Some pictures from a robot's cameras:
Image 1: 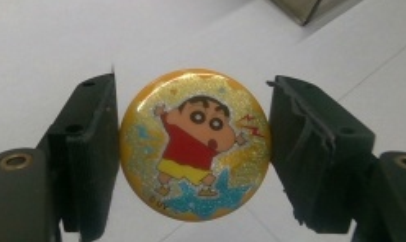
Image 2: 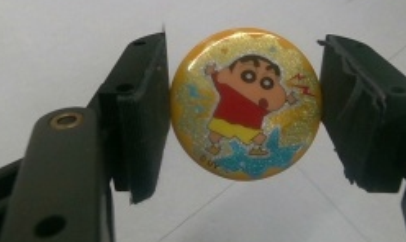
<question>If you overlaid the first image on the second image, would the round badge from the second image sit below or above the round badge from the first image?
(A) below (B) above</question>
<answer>(B) above</answer>
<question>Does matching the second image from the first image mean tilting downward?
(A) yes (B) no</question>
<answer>(A) yes</answer>
